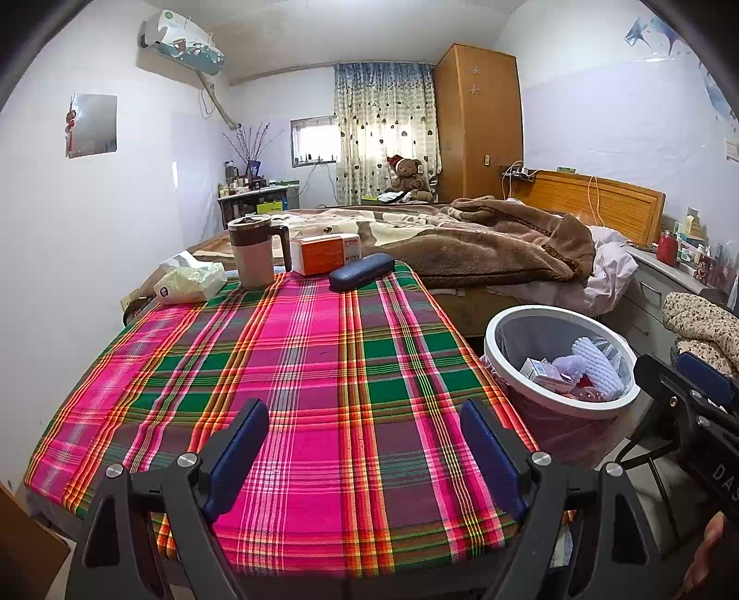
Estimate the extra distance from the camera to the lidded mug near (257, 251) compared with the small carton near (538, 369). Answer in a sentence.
Depth-wise, the lidded mug near (257, 251) exceeds the small carton near (538, 369) by 7.7 inches.
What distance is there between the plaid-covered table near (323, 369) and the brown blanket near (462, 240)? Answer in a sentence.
Measured in 3D, the distance from the plaid-covered table near (323, 369) to the brown blanket near (462, 240) is 28.7 inches.
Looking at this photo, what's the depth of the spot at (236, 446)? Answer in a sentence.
The image puts the spot at (236, 446) at a depth of 3.1 inches.
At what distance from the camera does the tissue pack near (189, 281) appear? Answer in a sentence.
Looking through the camera, the tissue pack near (189, 281) is about 18.0 inches away.
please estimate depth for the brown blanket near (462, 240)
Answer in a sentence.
The distance from the camera to the brown blanket near (462, 240) is 33.7 inches.
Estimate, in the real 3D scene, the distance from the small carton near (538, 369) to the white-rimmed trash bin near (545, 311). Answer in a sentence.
Between the small carton near (538, 369) and the white-rimmed trash bin near (545, 311), the distance is 6.1 inches.
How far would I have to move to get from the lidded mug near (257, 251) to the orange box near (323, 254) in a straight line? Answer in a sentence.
The distance separating the lidded mug near (257, 251) and the orange box near (323, 254) is roughly 5.1 inches.
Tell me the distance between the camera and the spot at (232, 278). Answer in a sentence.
Relative to the camera, the spot at (232, 278) sits at a depth of 22.7 inches.
